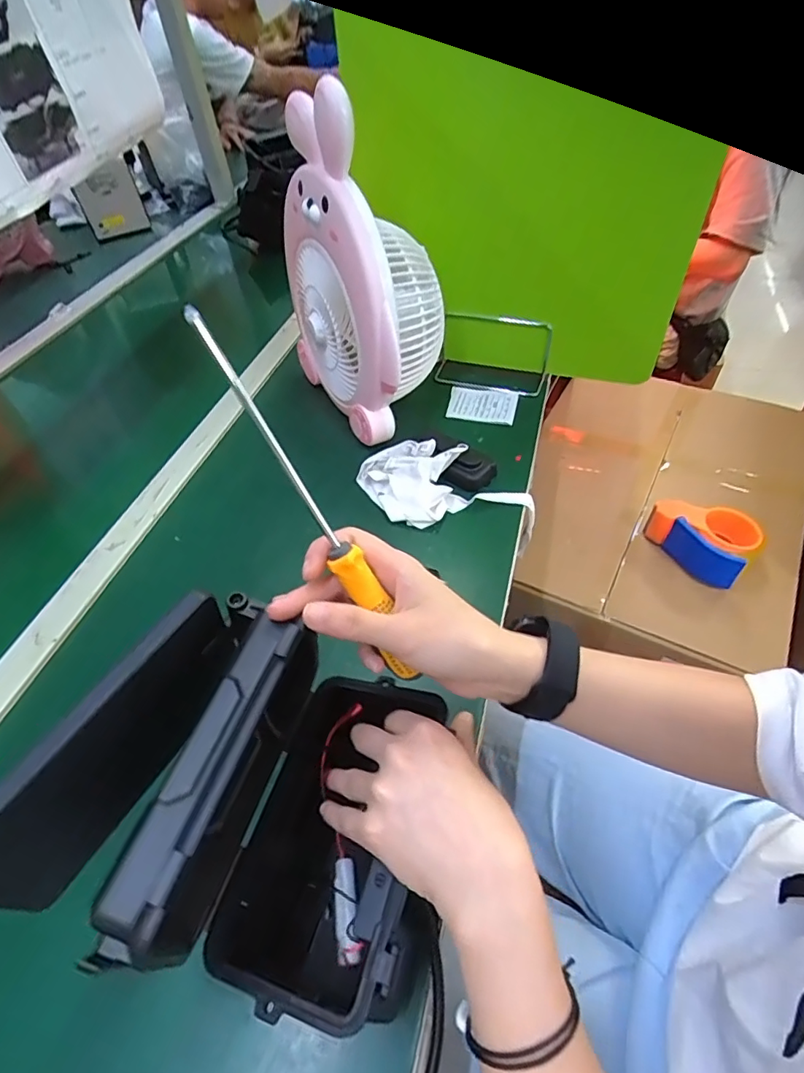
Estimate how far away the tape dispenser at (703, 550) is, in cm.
76.5
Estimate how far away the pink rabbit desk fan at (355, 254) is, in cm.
61.6
